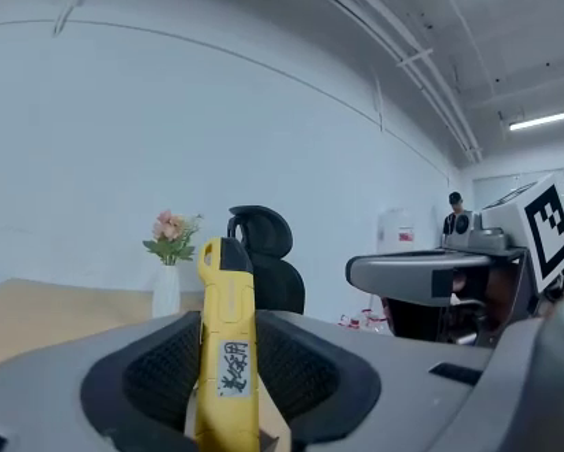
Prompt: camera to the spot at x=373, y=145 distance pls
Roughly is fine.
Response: about 179 centimeters

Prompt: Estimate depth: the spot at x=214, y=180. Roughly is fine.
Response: about 96 centimeters

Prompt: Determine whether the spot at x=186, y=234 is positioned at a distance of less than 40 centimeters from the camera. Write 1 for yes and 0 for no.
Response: 0

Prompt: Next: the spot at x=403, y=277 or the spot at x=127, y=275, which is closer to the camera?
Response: the spot at x=403, y=277

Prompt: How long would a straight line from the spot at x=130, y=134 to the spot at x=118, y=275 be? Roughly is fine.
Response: about 65 centimeters

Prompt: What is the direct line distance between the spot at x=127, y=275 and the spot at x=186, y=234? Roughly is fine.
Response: about 52 centimeters

